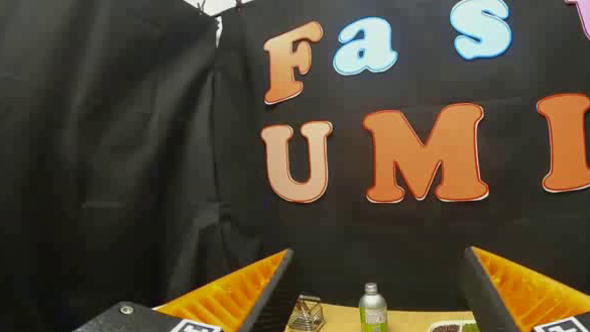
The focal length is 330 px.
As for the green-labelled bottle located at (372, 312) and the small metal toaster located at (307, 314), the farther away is the small metal toaster.
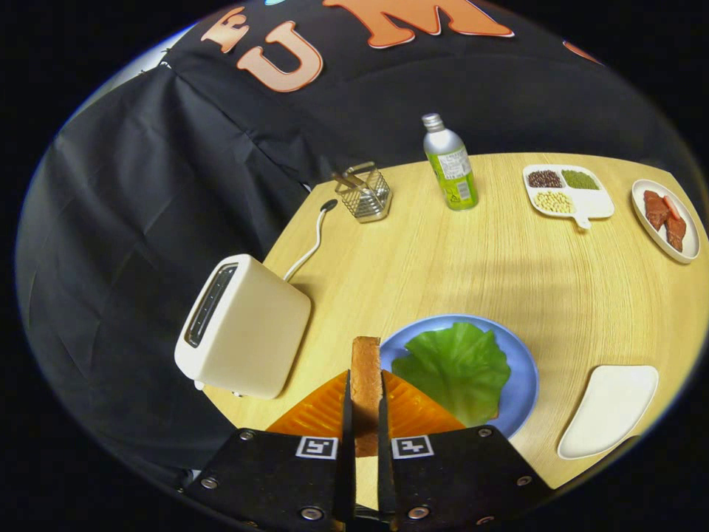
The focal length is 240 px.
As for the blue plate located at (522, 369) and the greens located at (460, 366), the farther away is the greens.
